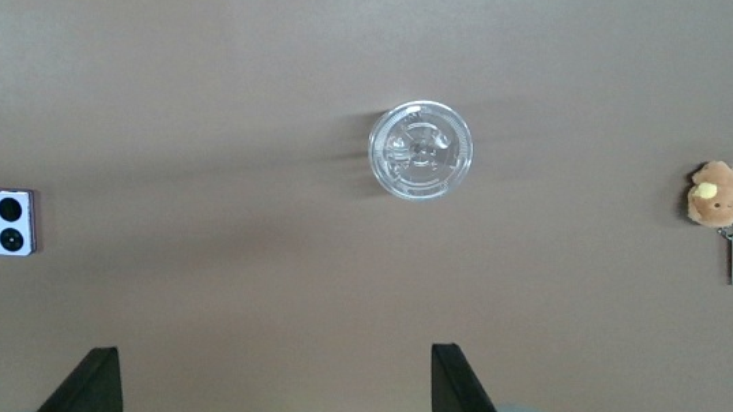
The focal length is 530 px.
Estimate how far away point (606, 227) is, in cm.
65.1
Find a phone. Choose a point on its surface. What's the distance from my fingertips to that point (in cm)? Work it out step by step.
Where the fingertips would meet: pixel (276, 354), depth ≈ 16.4 cm
Phone: pixel (3, 223), depth ≈ 66.2 cm
Forward = object depth - fingertip depth = 66.2 - 16.4 = 49.8 cm
Right of the fingertips ≈ -37.9 cm
Down from the fingertips ≈ 1.8 cm
Straight-line distance = √(forward² + right² + down²) = √(49.8² + (-37.9)² + 1.8²) = 62.6 cm
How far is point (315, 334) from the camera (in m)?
0.693
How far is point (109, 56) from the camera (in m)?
0.639
